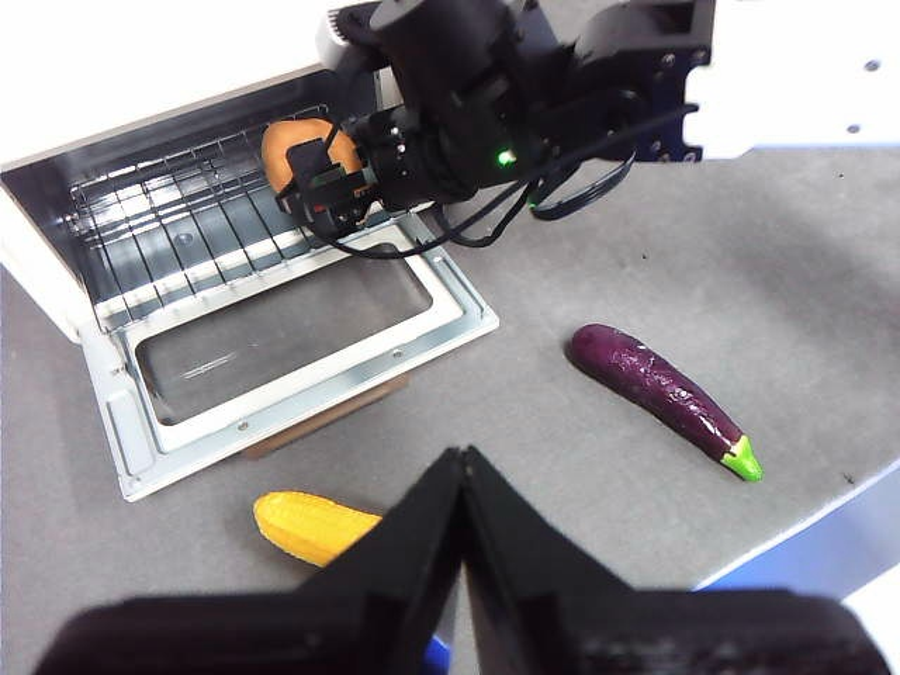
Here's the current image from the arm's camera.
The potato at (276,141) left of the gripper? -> Yes
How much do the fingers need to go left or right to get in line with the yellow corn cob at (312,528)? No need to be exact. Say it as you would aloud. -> Left: ten centimetres
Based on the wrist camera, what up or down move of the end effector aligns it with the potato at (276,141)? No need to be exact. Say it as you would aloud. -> Up: four centimetres
